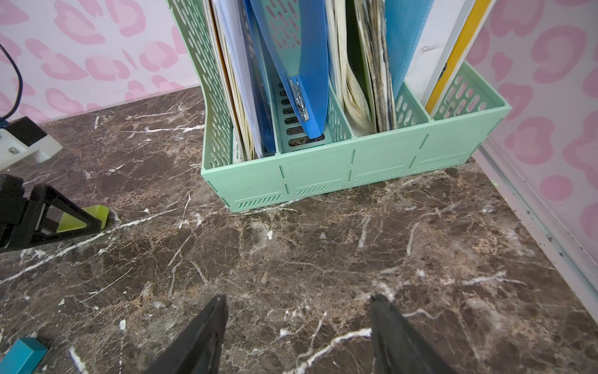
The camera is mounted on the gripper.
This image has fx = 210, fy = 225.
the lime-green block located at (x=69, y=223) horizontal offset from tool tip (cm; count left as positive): +31.0
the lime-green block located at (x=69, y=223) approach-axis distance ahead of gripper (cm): 16.7
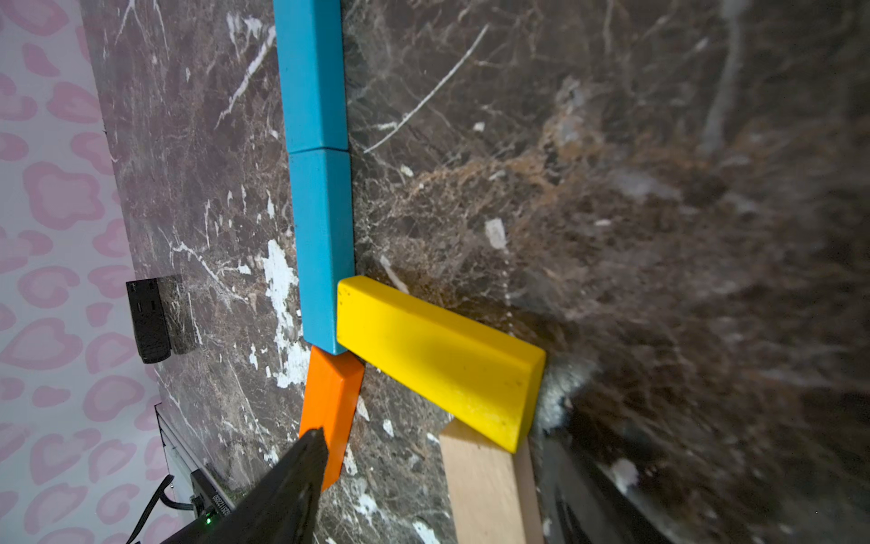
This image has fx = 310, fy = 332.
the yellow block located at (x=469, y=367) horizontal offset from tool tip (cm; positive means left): -1.2
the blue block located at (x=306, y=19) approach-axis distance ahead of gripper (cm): 8.6
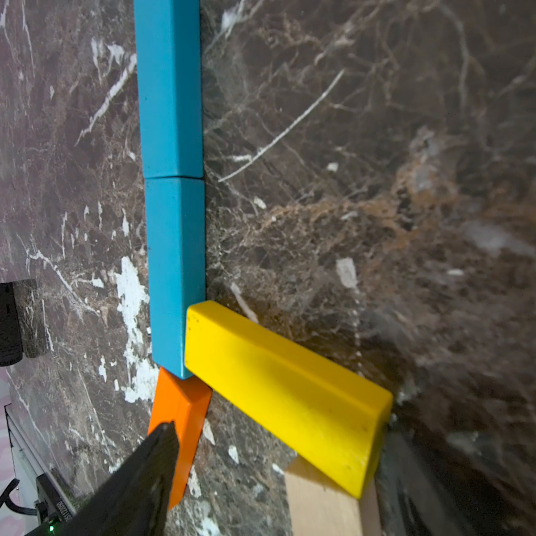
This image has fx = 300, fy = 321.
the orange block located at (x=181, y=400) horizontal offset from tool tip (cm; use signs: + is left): +4.9
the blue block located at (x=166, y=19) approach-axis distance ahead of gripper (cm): 8.5
